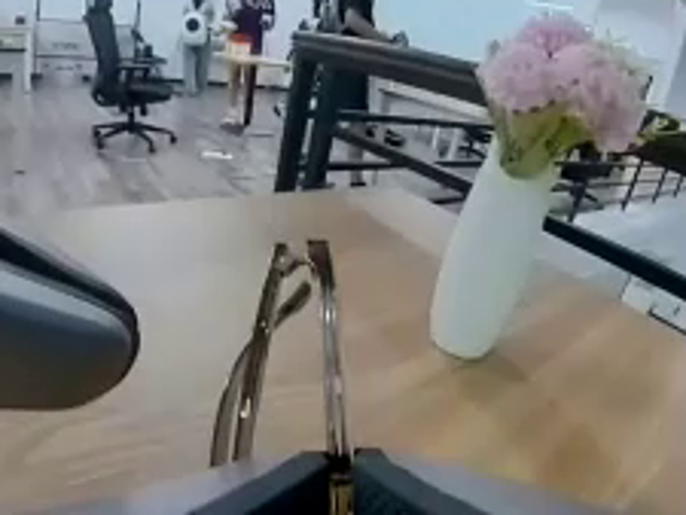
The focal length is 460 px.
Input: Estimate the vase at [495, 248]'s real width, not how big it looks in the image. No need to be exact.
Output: 7 cm
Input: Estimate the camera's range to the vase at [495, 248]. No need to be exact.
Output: 37 cm
